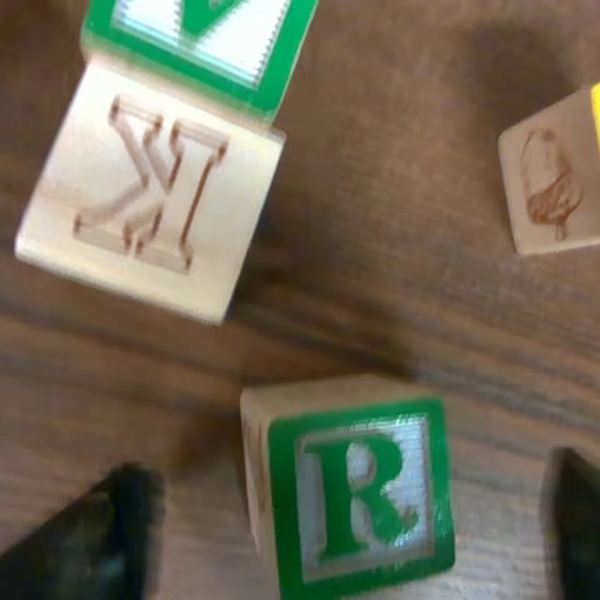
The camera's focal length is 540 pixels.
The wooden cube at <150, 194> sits 8.2 centimetres from the camera.
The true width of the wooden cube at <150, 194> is 3.1 centimetres.
